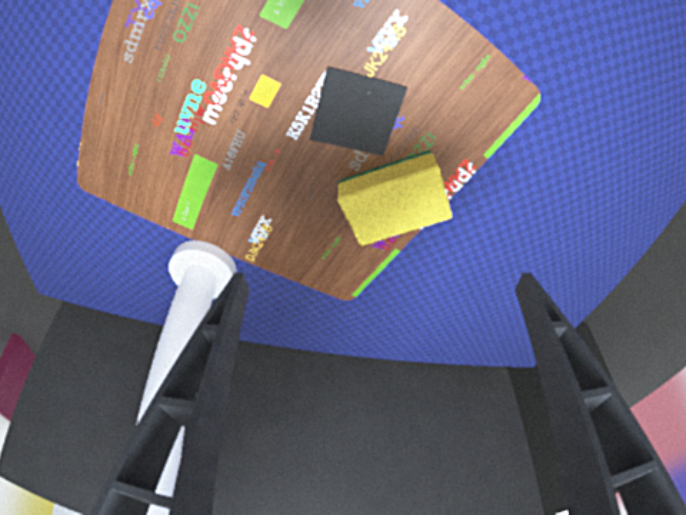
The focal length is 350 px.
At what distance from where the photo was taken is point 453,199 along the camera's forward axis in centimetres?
38.1

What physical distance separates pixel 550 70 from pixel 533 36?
0.134 feet

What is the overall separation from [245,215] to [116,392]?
439mm

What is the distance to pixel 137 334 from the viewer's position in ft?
2.034

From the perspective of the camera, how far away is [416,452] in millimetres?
589

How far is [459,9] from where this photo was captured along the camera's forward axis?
24.0 centimetres

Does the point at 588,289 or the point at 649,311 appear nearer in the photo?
the point at 588,289

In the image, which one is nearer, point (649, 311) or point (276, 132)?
point (276, 132)

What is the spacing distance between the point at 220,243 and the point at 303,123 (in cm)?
18.9

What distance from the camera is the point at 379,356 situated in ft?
2.005

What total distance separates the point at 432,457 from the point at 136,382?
57.0 cm

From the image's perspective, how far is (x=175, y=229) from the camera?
40.6 cm

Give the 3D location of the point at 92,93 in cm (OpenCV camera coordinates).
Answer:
(-26.4, -16.9, 27.8)

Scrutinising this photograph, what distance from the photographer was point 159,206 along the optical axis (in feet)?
1.253

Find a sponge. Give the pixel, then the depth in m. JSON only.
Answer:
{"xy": [395, 198], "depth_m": 0.337}

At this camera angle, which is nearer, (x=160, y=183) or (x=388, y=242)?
(x=160, y=183)

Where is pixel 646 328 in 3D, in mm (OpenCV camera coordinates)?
(2171, 515, 1847)

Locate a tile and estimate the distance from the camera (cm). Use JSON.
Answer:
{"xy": [356, 110], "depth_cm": 30.8}

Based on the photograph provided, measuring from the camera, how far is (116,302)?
51.0 centimetres
